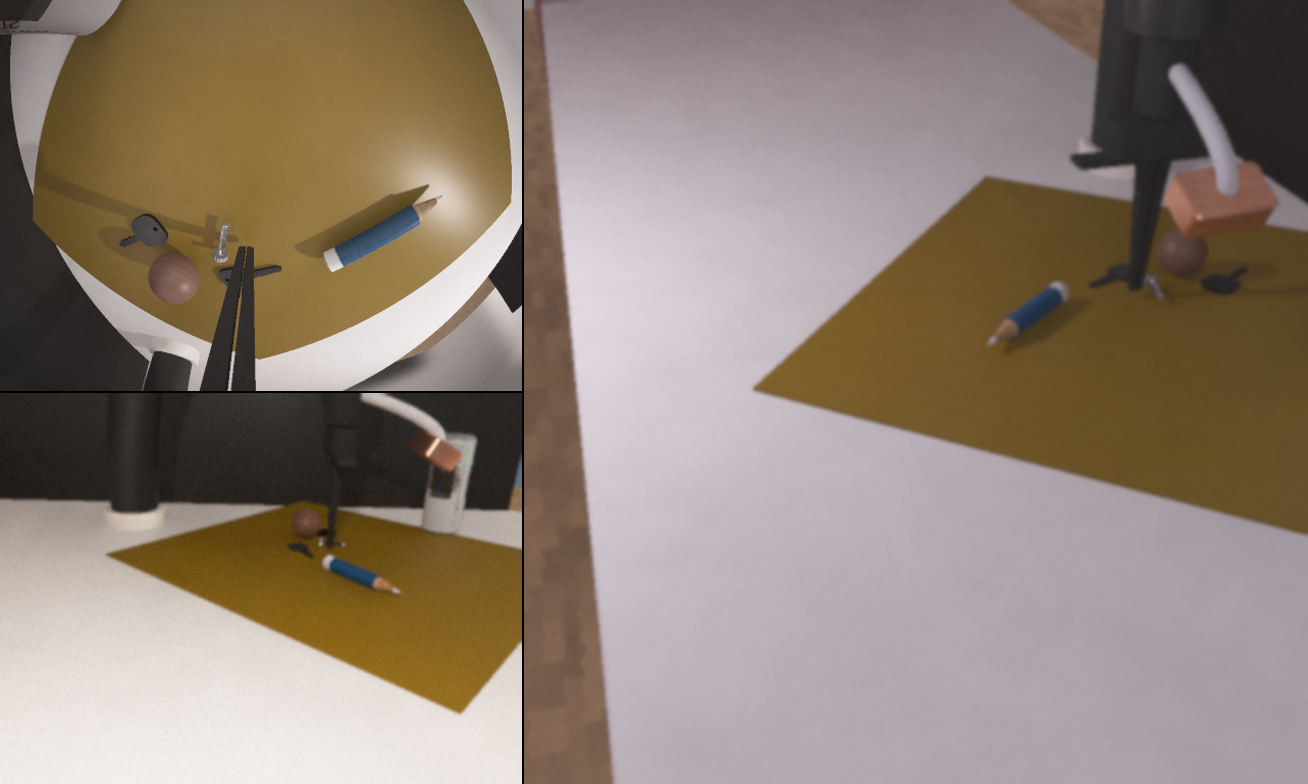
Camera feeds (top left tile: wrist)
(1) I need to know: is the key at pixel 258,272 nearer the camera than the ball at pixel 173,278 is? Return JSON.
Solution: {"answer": false}
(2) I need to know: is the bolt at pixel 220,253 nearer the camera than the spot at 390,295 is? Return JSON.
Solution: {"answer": true}
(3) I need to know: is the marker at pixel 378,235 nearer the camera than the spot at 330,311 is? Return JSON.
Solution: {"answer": true}
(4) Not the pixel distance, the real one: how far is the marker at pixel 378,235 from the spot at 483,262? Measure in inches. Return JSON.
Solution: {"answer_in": 10.7}
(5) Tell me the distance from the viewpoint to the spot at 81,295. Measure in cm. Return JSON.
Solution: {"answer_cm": 44.8}
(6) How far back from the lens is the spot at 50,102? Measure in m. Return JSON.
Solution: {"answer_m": 0.094}
